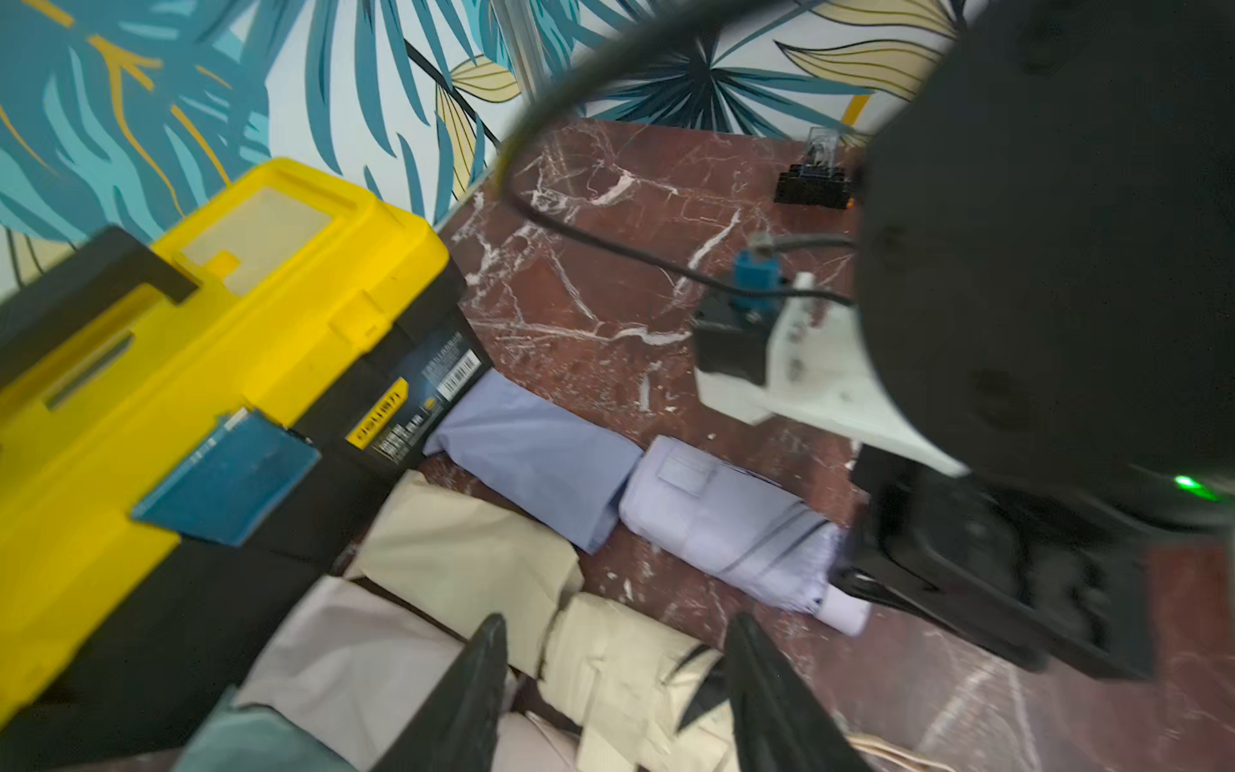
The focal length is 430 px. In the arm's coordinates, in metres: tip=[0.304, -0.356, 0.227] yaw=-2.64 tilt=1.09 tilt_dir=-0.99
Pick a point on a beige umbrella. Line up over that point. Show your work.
Beige umbrella: pixel (622, 661)
Going straight down, the gripper lands at: (664, 675)
Gap right in the picture ~ -0.024 m
Gap up in the picture ~ 0.006 m
Picture right, in the arm's axes = (cos(yaw), sin(yaw)) = (cos(-2.64), sin(-2.64)) = (-0.877, -0.481)
Picture up, in the arm's axes = (-sin(yaw), cos(yaw)) = (0.481, -0.877)
Move = gap right * picture right + gap up * picture up = -0.024 * (-0.877, -0.481) + 0.006 * (0.481, -0.877) = (0.024, 0.006) m
Target = tip + move = (0.304, -0.356) + (0.024, 0.006) = (0.328, -0.350) m
Length of the move = sqrt(0.024**2 + 0.006**2) = 0.025 m
Lined up already (within 0.02 m)? 0.025 >= 0.02, so no
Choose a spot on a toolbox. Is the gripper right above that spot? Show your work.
Toolbox: pixel (201, 320)
Going straight down, the gripper lands at: (664, 675)
Gap right in the picture ~ -0.242 m
Gap up in the picture ~ 0.152 m
Picture right, in the arm's axes = (cos(yaw), sin(yaw)) = (cos(-2.64), sin(-2.64)) = (-0.877, -0.481)
Picture up, in the arm's axes = (-sin(yaw), cos(yaw)) = (0.481, -0.877)
Move = gap right * picture right + gap up * picture up = -0.242 * (-0.877, -0.481) + 0.152 * (0.481, -0.877) = (0.285, -0.017) m
Target = tip + move = (0.304, -0.356) + (0.285, -0.017) = (0.589, -0.373) m
Length of the move = sqrt(0.285**2 + (-0.017)**2) = 0.286 m
Lined up (within 0.02 m)? 0.286 >= 0.02, so no
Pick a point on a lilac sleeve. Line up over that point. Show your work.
Lilac sleeve: pixel (535, 455)
Going straight down, the gripper lands at: (664, 675)
Gap right in the picture ~ -0.093 m
Gap up in the picture ~ 0.136 m
Picture right, in the arm's axes = (cos(yaw), sin(yaw)) = (cos(-2.64), sin(-2.64)) = (-0.877, -0.481)
Picture up, in the arm's axes = (-sin(yaw), cos(yaw)) = (0.481, -0.877)
Move = gap right * picture right + gap up * picture up = -0.093 * (-0.877, -0.481) + 0.136 * (0.481, -0.877) = (0.147, -0.075) m
Target = tip + move = (0.304, -0.356) + (0.147, -0.075) = (0.451, -0.431) m
Length of the move = sqrt(0.147**2 + (-0.075)**2) = 0.165 m
Lined up already (within 0.02 m)? 0.165 >= 0.02, so no
